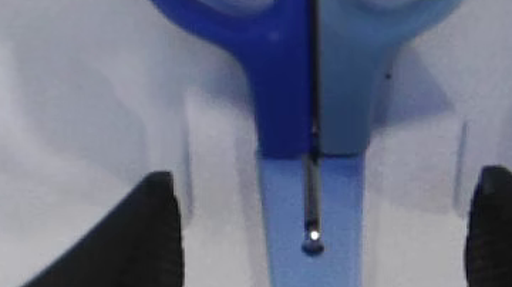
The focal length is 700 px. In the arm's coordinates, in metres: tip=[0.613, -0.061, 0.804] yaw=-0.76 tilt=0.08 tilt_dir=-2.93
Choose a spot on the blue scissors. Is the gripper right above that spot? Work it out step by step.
Blue scissors: at (309, 40)
Going straight down, the gripper lands at: (320, 188)
Error right in the picture: about -0.001 m
Error up in the picture: about 0.029 m
Picture right, in the arm's axes = (cos(yaw), sin(yaw)) = (cos(-0.76), sin(-0.76)) = (0.725, -0.689)
Picture up, in the arm's axes = (-sin(yaw), cos(yaw)) = (0.689, 0.725)
Move = error right * picture right + error up * picture up = -0.001 * (0.725, -0.689) + 0.029 * (0.689, 0.725) = (0.019, 0.022) m
Target = tip + move = (0.613, -0.061) + (0.019, 0.022) = (0.632, -0.039) m
Length of the move = sqrt(0.019^2 + 0.022^2) = 0.029 m
Lined up (within 0.02 m)? 0.029 >= 0.02, so no
